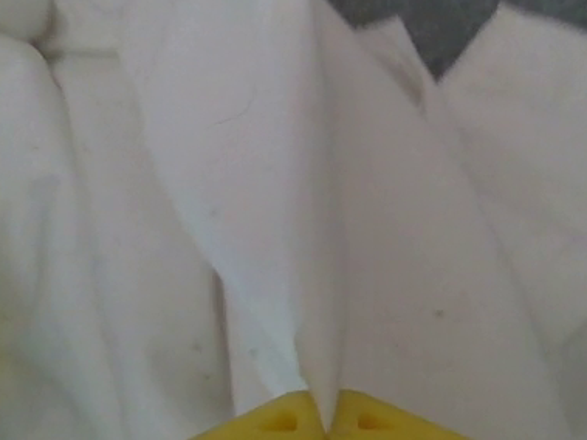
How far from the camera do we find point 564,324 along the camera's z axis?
157mm

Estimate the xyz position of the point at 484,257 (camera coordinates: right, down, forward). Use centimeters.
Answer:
(4.7, 0.9, 14.7)

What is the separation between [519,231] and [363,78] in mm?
63

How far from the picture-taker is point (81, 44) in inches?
8.96

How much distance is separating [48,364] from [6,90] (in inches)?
3.65

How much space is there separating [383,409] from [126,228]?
12.5 centimetres

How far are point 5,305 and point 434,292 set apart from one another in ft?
0.47

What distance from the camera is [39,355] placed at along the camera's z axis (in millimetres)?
196

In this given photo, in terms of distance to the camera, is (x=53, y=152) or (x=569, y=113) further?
(x=53, y=152)

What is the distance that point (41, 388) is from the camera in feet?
0.64

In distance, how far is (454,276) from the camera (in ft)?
0.48

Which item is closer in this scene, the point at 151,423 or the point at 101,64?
the point at 151,423

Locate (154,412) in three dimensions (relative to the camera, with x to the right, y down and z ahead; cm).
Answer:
(-3.7, 5.2, 16.7)

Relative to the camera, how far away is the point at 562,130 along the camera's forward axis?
18.0 cm

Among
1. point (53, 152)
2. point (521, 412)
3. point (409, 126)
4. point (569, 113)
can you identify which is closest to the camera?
point (521, 412)

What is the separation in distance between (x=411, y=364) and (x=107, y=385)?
0.09m

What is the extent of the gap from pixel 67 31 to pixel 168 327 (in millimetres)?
125

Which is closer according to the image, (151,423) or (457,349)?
(457,349)

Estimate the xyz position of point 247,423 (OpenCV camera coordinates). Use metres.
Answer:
(-0.006, 0.027, 0.081)

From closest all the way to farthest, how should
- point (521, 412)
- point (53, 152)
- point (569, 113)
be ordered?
point (521, 412) → point (569, 113) → point (53, 152)

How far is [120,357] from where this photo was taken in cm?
17.6

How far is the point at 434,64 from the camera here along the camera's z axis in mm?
198

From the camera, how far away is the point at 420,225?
0.488 ft
